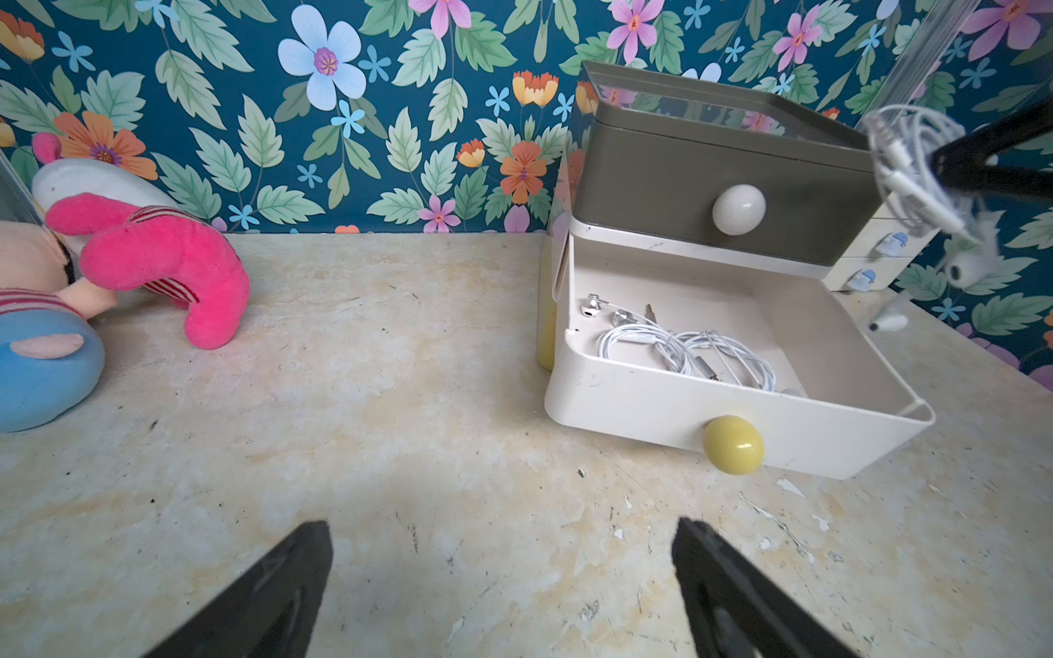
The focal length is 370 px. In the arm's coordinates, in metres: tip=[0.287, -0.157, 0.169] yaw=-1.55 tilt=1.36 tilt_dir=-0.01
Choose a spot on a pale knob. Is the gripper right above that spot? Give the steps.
Pale knob: at (739, 210)
Where the gripper would land: below the picture
Error right in the picture ≈ 0.140 m
Error up in the picture ≈ 0.178 m
Picture right, in the arm's axes = (cos(yaw), sin(yaw)) = (cos(-1.55), sin(-1.55)) = (0.021, -1.000)
Picture up, in the arm's axes = (-sin(yaw), cos(yaw)) = (1.000, 0.021)
Move = error right · picture right + error up · picture up = 0.140 · (0.021, -1.000) + 0.178 · (1.000, 0.021) = (0.181, -0.136) m
Goal = tip + move = (0.287, -0.157) + (0.181, -0.136) = (0.468, -0.293) m
Length of the move = √(0.181² + (-0.136)²) = 0.226 m
Lined up (within 0.02 m)? 0.226 ≥ 0.02, so no
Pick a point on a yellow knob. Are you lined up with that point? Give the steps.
Yellow knob: at (732, 444)
Where the gripper would land: below the picture
Error right in the picture ≈ 0.123 m
Error up in the picture ≈ 0.071 m
Picture right, in the arm's axes = (cos(yaw), sin(yaw)) = (cos(-1.55), sin(-1.55)) = (0.021, -1.000)
Picture up, in the arm's axes = (-sin(yaw), cos(yaw)) = (1.000, 0.021)
Move = error right · picture right + error up · picture up = 0.123 · (0.021, -1.000) + 0.071 · (1.000, 0.021) = (0.074, -0.122) m
Goal = tip + move = (0.287, -0.157) + (0.074, -0.122) = (0.361, -0.279) m
Length of the move = √(0.074² + (-0.122)²) = 0.143 m
Lined up (within 0.02 m)? 0.143 ≥ 0.02, so no
